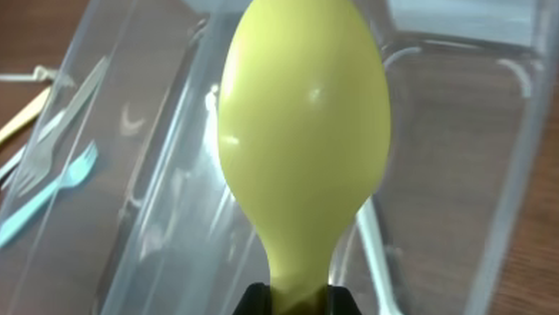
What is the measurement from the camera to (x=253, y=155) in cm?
8.8

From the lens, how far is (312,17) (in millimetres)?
87

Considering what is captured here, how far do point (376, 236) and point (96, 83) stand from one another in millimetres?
333

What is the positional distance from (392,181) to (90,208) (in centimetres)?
27.6

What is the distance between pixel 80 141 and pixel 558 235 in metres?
0.414

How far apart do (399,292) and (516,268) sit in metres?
0.069

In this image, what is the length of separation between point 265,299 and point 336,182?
0.025m

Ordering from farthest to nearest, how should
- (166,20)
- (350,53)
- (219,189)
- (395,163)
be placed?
1. (166,20)
2. (219,189)
3. (395,163)
4. (350,53)

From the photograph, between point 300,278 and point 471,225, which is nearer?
point 300,278

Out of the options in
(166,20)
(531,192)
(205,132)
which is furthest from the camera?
(166,20)

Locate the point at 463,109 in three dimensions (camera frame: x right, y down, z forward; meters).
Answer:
(0.121, -0.031, 0.297)

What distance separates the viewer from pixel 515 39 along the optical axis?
0.916ft

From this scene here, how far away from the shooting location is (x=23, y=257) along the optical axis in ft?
1.480

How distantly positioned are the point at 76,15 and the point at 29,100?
11.1cm

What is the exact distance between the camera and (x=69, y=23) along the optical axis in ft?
1.766

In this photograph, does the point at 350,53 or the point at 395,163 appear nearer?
the point at 350,53

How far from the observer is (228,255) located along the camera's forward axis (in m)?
0.347

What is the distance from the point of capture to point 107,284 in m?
0.393

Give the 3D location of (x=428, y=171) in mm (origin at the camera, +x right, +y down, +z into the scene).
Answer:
(96, 9, 297)

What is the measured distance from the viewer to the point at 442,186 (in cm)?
29.0

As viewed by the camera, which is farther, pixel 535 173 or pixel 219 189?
pixel 219 189

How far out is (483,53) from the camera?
299 mm

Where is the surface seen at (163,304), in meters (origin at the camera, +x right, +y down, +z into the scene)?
(-0.088, 0.111, 0.361)
